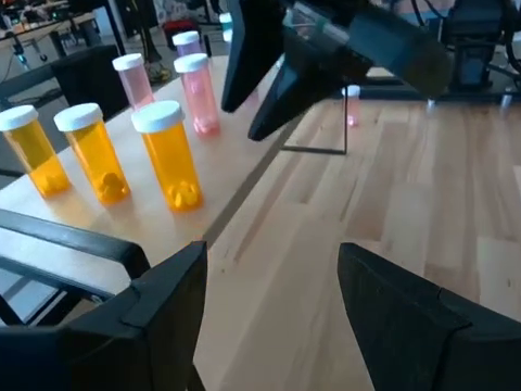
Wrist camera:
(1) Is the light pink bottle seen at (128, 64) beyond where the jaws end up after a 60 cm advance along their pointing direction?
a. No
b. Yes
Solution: a
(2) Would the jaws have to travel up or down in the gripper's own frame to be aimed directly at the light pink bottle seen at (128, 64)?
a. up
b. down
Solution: a
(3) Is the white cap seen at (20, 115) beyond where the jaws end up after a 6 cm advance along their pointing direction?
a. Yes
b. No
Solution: a
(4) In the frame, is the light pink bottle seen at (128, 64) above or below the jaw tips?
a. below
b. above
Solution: b
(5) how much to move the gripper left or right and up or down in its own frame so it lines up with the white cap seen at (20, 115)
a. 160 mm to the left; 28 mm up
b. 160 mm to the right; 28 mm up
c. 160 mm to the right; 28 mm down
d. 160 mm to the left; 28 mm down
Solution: a
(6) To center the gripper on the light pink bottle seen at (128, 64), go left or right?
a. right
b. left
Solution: b
